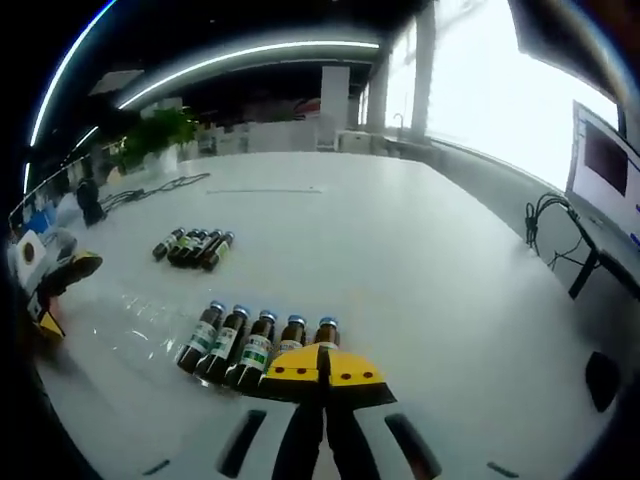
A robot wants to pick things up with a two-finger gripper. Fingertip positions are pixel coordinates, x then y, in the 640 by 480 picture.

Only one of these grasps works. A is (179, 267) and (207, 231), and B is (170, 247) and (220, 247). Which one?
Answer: A

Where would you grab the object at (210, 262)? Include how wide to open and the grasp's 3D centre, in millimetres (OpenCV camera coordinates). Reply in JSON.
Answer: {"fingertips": [[202, 271], [235, 235]], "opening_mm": 81, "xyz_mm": [-140, 6, 240]}

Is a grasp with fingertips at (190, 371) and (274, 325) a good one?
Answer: No

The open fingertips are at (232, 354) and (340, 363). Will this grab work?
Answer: No

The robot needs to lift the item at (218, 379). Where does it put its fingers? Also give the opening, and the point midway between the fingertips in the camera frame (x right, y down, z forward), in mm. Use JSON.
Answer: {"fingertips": [[190, 334], [288, 361]], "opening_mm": 88, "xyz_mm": [-75, 78, 134]}

